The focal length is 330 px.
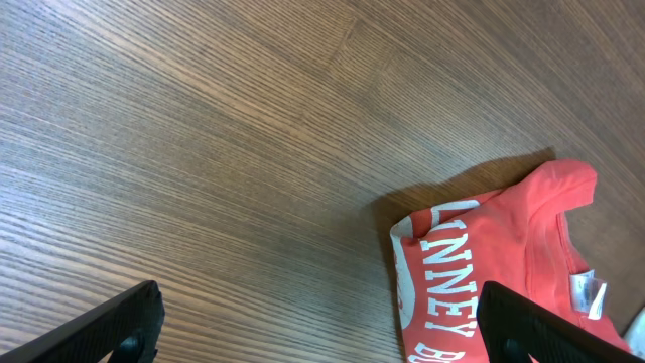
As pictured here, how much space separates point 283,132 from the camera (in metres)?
0.236

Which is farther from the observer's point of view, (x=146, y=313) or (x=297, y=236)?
(x=297, y=236)

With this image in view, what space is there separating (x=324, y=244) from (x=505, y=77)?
0.208m

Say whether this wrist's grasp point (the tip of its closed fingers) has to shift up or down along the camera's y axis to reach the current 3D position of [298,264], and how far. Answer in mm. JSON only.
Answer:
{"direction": "down", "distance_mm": 35}

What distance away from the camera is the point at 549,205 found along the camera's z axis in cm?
30.6

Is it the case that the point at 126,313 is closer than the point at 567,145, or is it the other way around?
the point at 126,313

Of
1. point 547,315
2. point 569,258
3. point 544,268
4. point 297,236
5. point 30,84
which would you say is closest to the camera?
point 547,315

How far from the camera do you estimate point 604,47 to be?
0.958 ft

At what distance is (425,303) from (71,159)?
282 millimetres

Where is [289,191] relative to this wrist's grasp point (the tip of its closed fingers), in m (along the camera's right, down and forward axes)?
(-0.025, -0.027, 0.156)

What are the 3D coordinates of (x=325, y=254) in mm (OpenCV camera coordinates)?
(2, 61, 279)

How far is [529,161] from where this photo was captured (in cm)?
31.0

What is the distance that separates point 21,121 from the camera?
191mm

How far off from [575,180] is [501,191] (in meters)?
0.072

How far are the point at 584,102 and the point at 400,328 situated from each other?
0.924 feet

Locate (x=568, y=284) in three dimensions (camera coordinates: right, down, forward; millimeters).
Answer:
(257, 107, 338)

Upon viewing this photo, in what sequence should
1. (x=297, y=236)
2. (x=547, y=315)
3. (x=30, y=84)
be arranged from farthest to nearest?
(x=297, y=236)
(x=30, y=84)
(x=547, y=315)

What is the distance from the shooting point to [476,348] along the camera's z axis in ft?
0.945

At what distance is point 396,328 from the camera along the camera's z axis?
0.332 m

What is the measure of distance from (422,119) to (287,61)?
11.7 cm

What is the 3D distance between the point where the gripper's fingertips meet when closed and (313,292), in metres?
0.204

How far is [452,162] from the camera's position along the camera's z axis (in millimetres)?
285

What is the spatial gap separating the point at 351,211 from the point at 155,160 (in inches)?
5.94

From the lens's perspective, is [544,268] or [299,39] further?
[544,268]

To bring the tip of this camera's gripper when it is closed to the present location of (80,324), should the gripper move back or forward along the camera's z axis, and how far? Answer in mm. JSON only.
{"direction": "back", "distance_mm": 28}

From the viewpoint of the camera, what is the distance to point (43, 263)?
0.719 feet

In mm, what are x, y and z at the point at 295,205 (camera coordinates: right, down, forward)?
(-21, 18, 257)
